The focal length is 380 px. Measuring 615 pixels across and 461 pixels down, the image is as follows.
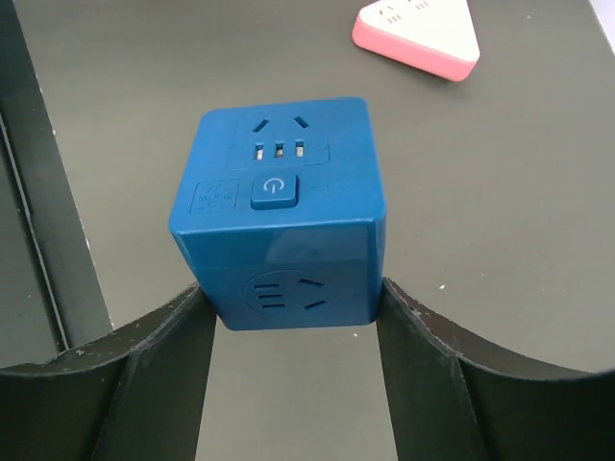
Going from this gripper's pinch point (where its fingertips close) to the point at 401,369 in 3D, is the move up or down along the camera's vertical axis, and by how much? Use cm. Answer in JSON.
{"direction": "down", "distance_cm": 2.0}

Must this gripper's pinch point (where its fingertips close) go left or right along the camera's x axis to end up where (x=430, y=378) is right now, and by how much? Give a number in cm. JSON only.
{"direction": "right", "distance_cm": 3.1}

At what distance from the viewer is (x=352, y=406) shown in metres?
0.34

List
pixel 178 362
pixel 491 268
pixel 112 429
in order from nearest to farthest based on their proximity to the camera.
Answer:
pixel 112 429, pixel 178 362, pixel 491 268

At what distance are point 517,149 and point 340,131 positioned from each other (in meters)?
0.41

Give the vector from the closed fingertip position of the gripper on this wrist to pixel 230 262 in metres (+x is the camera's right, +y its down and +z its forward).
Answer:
(-0.018, -0.012, -0.041)

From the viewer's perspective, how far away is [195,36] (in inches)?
14.54

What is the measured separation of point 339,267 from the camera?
0.359 ft

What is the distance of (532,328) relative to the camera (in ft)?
1.32

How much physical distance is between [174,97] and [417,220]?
10.59 inches

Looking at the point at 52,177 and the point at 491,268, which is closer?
the point at 52,177

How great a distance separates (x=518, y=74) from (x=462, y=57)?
0.13 m

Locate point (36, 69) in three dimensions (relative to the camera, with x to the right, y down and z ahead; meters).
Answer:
(-0.238, -0.145, 0.328)

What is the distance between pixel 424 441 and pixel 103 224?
12.23 inches

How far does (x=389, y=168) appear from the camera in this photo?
396 mm

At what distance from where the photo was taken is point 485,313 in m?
0.39

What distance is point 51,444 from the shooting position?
5.4 centimetres

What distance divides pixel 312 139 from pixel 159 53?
314 millimetres

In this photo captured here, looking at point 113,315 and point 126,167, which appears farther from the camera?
point 126,167

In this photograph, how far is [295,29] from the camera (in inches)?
15.71

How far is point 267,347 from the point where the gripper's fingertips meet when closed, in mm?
202

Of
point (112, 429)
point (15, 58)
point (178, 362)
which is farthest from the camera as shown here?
point (15, 58)

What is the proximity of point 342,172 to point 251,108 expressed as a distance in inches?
1.87

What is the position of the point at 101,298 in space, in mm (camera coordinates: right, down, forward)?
(-171, 53, 309)

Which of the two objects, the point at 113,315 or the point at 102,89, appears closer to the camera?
the point at 113,315

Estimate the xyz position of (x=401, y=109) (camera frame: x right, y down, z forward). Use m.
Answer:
(0.103, -0.137, 0.413)

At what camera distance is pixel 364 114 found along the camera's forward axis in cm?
12.4
